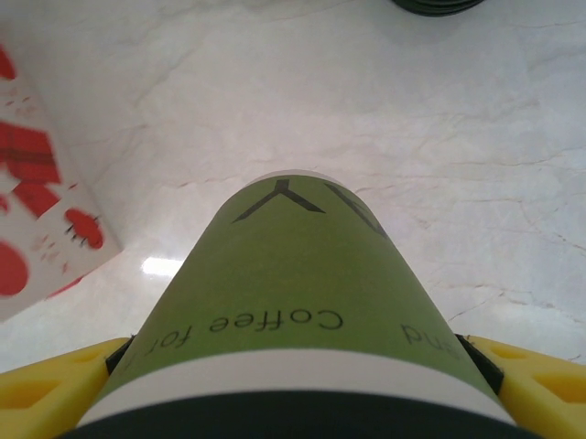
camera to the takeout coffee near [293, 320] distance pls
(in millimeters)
58
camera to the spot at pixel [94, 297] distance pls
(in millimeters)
334
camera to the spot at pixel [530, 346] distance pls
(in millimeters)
272
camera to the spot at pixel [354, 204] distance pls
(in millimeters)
110
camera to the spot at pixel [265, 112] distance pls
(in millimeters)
262
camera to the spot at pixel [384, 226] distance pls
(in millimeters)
268
